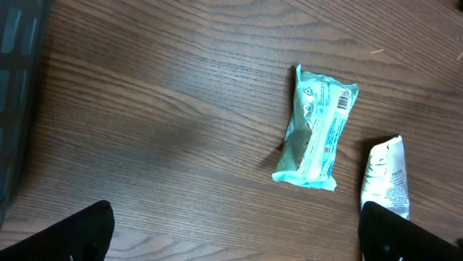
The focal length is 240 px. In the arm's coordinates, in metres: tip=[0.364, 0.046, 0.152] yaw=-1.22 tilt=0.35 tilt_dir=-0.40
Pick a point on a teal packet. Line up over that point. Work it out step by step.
Teal packet: pixel (325, 97)
Going straight down, the gripper lands at: (195, 133)
Error right in the picture ≈ 0.130 m
Error up in the picture ≈ 0.039 m
Picture right, in the arm's axes = (cos(yaw), sin(yaw)) = (cos(-1.22), sin(-1.22)) = (0.344, -0.939)
Picture up, in the arm's axes = (-sin(yaw), cos(yaw)) = (0.939, 0.344)
Move = error right · picture right + error up · picture up = 0.130 · (0.344, -0.939) + 0.039 · (0.939, 0.344) = (0.081, -0.109) m
New position = tip + move = (0.364, 0.046) + (0.081, -0.109) = (0.445, -0.063) m
Distance to move = √(0.081² + (-0.109)²) = 0.136 m
Lined up before moving (within 0.02 m)? 0.136 ≥ 0.02, so no
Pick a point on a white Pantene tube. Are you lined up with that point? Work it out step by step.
White Pantene tube: pixel (385, 188)
Going straight down, the gripper lands at: (195, 133)
Error right in the picture ≈ 0.231 m
Error up in the picture ≈ -0.074 m
Picture right, in the arm's axes = (cos(yaw), sin(yaw)) = (cos(-1.22), sin(-1.22)) = (0.344, -0.939)
Picture up, in the arm's axes = (-sin(yaw), cos(yaw)) = (0.939, 0.344)
Move = error right · picture right + error up · picture up = 0.231 · (0.344, -0.939) + (-0.074) · (0.939, 0.344) = (0.010, -0.242) m
New position = tip + move = (0.364, 0.046) + (0.010, -0.242) = (0.374, -0.196) m
Distance to move = √(0.010² + (-0.242)²) = 0.242 m
Lined up (within 0.02 m)? 0.242 ≥ 0.02, so no
